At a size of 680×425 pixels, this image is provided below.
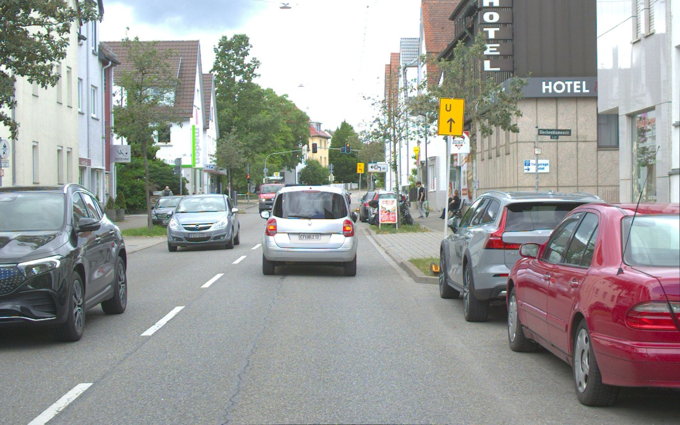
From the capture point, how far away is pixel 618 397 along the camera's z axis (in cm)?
814

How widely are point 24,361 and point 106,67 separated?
42.6m

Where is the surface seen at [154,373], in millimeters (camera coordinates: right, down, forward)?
(-1532, 1372, 10164)

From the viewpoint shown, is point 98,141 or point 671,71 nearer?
point 671,71

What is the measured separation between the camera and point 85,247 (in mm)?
12667

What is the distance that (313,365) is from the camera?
35.1 ft

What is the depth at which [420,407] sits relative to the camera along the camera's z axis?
866 centimetres

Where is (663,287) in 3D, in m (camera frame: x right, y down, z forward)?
(1.99, 0.48, 7.42)

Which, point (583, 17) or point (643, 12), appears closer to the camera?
point (643, 12)

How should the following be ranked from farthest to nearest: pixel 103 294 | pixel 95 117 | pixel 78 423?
pixel 95 117 → pixel 103 294 → pixel 78 423

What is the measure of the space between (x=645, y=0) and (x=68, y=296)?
15.5 metres

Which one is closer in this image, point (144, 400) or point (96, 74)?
point (144, 400)

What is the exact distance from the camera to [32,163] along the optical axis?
126ft

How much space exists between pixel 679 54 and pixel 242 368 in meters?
13.5

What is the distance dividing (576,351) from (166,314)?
742cm

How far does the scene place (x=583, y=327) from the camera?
345 inches

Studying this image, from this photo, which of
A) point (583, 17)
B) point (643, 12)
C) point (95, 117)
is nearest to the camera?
point (643, 12)

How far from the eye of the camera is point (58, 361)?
11053mm

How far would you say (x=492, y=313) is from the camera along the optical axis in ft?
44.5

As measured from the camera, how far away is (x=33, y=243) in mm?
12417

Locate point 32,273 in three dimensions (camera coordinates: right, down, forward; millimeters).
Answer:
(-3010, 642, 11984)

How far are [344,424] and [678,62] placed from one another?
1528 cm

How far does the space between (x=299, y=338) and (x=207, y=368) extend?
7.59 ft
